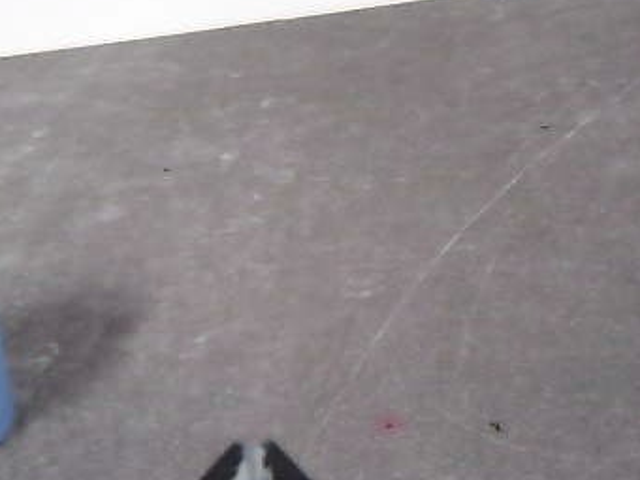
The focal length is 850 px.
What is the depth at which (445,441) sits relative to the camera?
29.5cm

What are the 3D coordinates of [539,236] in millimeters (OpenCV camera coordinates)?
(100, -1, 401)

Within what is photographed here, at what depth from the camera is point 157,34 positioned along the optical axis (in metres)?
0.759

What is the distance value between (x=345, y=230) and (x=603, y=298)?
12.8cm

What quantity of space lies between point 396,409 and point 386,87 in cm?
32.0

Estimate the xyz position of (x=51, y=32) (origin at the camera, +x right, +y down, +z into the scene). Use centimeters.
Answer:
(-23.9, -18.4, 75.6)

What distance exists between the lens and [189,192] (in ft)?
1.599

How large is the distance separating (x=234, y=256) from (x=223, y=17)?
391 millimetres

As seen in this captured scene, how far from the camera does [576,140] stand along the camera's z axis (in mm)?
479

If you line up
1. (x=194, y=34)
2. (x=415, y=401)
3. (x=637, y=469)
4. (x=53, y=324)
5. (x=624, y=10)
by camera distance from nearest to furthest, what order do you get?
(x=637, y=469) < (x=415, y=401) < (x=53, y=324) < (x=624, y=10) < (x=194, y=34)

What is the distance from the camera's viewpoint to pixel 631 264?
37.3 centimetres

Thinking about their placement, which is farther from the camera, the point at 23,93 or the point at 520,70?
the point at 23,93

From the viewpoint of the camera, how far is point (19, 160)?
0.558 meters

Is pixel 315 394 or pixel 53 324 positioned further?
pixel 53 324

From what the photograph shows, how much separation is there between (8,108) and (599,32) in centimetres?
43.5

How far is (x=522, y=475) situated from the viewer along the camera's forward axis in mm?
278

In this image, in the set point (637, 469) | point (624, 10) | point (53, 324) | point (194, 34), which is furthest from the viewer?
point (194, 34)

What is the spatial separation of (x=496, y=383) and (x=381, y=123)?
25.1 centimetres

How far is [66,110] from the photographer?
0.628 meters

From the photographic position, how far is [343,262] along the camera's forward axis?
0.403 meters

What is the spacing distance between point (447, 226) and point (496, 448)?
0.150 m

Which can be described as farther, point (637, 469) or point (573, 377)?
point (573, 377)

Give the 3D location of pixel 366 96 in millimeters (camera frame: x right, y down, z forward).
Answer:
(30, -94, 574)
